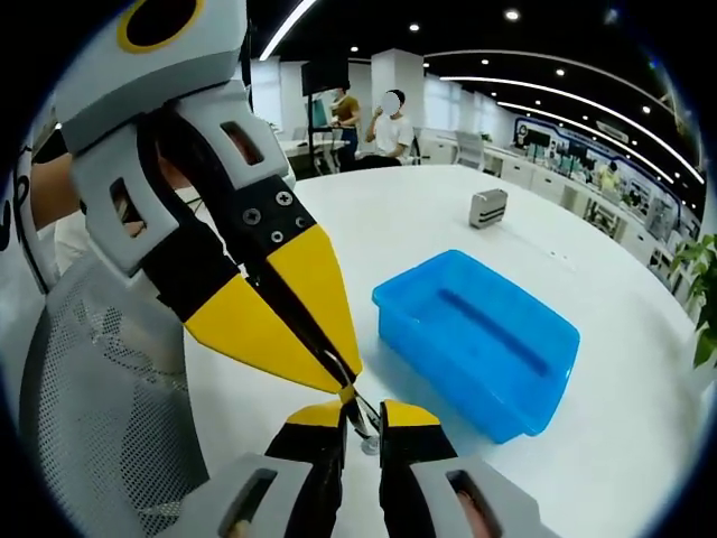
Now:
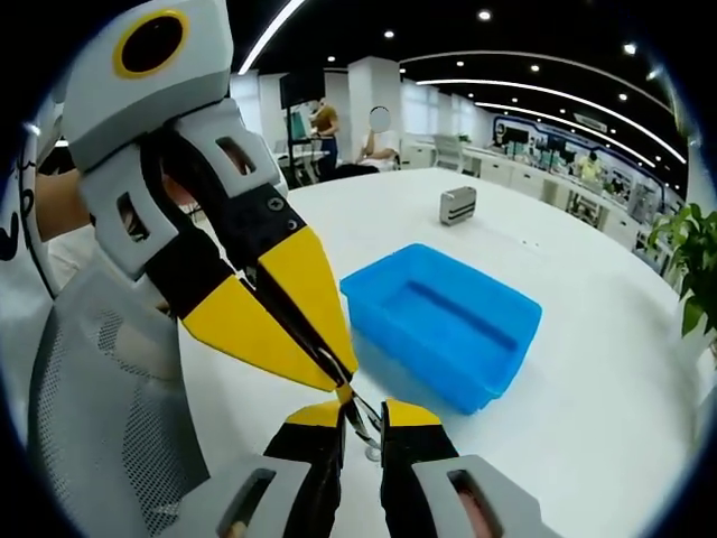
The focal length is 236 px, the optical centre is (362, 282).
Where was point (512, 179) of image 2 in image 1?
[533, 183]
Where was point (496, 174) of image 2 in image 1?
[517, 176]
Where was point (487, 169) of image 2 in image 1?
[509, 170]
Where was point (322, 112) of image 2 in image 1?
[343, 101]
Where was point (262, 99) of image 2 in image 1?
[283, 85]
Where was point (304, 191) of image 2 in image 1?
[322, 180]
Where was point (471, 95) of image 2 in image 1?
[494, 94]
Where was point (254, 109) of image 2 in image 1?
[275, 95]
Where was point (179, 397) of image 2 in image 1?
[182, 398]
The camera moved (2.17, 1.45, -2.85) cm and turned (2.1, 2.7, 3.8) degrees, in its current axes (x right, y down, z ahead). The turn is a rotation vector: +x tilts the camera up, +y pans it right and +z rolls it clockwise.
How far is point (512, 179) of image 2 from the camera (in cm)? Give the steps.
Match in image 1: (533, 183)
Lens distortion: too large to triangulate
Depth ≈ 218.4 cm
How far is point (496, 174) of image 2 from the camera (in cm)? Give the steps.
Match in image 1: (517, 176)
Lens distortion: too large to triangulate
Depth ≈ 232.7 cm
